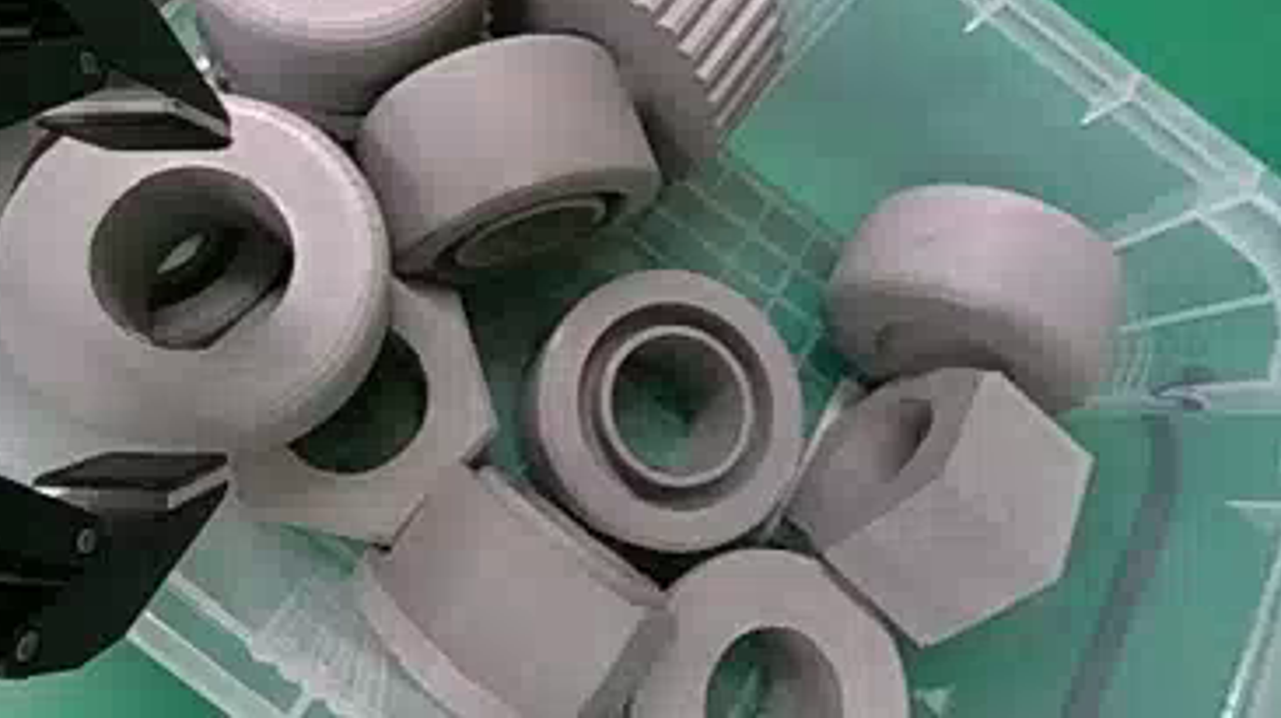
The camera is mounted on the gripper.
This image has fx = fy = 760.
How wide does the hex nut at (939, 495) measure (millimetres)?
To fit around the hex nut at (939, 495), the fingers should spread 91 millimetres.
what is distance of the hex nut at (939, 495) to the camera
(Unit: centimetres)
The hex nut at (939, 495) has a depth from the camera of 24 centimetres.
